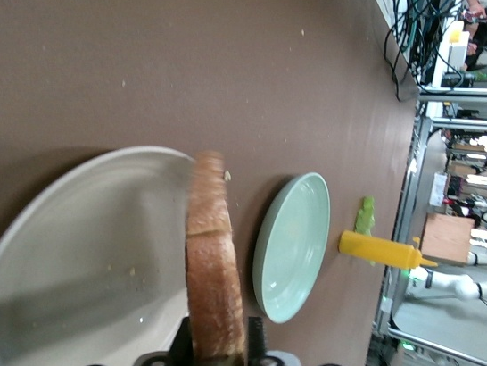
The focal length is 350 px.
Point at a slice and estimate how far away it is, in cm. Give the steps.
Position in the image: (211, 256)
Endpoints: (187, 288), (239, 282)
Span in pixels = √((239 − 187)² + (288 − 282)²) = 52 px
True span ≈ 2.0 cm
Depth = focal length × true span / span in pixels = 350 × 2.0 / 52 = 13.5 cm
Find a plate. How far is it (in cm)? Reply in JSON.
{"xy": [72, 275], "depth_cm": 20.5}
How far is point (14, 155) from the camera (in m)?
0.172
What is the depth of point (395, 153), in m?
1.085
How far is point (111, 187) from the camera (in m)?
0.215
